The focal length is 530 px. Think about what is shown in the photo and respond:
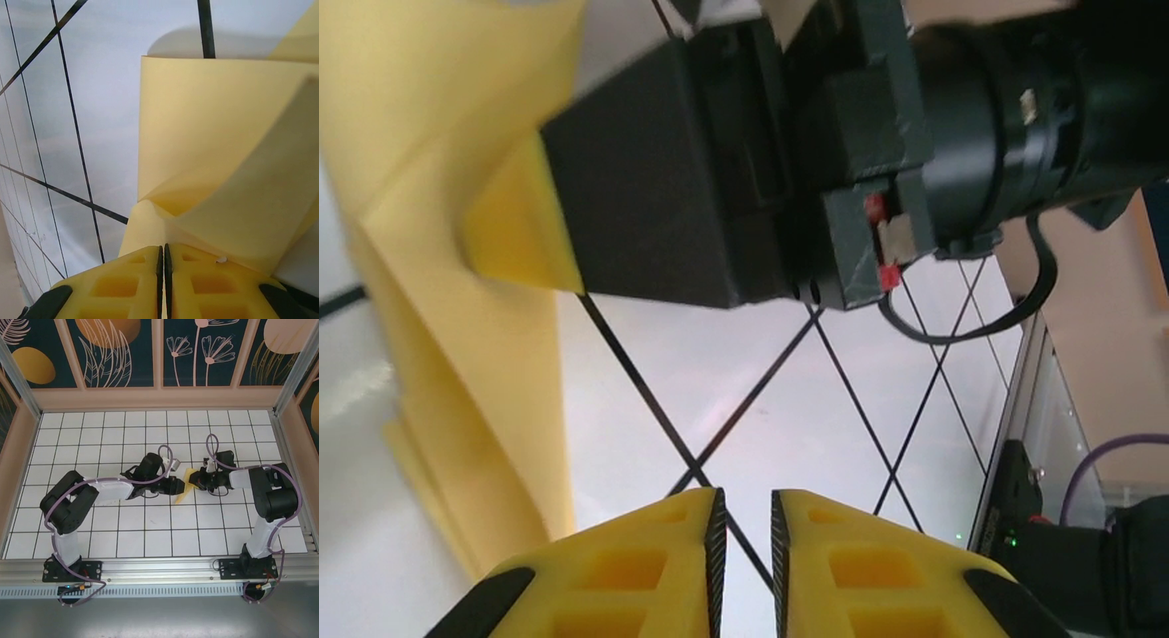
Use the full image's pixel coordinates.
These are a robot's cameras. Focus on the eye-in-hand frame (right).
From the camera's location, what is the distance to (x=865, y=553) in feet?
0.229

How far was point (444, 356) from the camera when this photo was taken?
0.131 meters

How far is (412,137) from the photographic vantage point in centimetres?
13.3

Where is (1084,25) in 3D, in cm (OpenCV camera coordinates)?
(8.6, -7.4, 13.1)

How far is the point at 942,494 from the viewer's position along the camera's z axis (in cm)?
32.3

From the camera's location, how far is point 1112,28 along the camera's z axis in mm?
131

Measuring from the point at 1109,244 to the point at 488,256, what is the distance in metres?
0.568

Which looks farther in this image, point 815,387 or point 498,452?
point 815,387

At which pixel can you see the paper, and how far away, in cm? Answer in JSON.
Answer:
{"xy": [465, 399], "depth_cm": 13.3}

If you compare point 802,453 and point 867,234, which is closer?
point 867,234

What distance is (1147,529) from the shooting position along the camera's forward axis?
0.297 metres

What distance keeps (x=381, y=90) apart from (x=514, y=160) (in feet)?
0.167

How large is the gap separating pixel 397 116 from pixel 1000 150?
0.151 metres

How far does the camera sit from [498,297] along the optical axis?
0.143 metres

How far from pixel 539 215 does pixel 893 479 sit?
0.774ft

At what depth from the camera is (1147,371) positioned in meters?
0.552

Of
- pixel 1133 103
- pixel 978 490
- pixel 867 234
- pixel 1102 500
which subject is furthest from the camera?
pixel 1102 500

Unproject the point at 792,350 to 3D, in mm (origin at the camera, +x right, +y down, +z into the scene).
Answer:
(23, 13, 235)
